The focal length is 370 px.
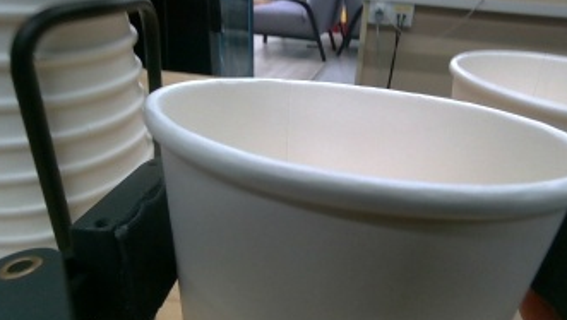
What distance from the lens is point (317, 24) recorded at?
3222 millimetres

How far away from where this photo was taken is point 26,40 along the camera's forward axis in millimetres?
112

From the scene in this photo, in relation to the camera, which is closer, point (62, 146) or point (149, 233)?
point (149, 233)

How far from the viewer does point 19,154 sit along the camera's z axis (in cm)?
13.5

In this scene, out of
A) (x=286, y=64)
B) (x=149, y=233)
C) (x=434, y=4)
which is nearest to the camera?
(x=149, y=233)

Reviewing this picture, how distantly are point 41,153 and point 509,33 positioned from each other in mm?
1608

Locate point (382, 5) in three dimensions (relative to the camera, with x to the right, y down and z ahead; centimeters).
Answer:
(38.7, -60.0, 140.3)

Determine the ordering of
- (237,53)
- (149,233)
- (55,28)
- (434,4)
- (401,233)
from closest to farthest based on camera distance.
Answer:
(401,233), (149,233), (55,28), (434,4), (237,53)

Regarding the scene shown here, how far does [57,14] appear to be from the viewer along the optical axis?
0.116 m

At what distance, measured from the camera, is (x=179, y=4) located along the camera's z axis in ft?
4.497

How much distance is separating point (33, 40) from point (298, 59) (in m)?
3.276

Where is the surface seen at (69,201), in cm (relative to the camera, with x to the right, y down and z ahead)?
(-8.2, 1.6, 14.9)

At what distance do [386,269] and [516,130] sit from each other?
2.65 inches

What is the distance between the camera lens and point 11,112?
5.03 inches

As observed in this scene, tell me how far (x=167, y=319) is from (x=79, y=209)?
6.1 cm

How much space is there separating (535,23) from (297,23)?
6.954 ft

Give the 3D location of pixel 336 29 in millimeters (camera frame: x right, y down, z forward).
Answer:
(551, -1340, 3762)

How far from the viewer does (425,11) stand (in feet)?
4.542

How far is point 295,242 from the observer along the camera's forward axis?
47mm

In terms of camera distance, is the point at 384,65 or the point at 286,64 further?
the point at 286,64

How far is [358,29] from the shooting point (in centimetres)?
335.3

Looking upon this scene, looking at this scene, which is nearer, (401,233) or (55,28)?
(401,233)
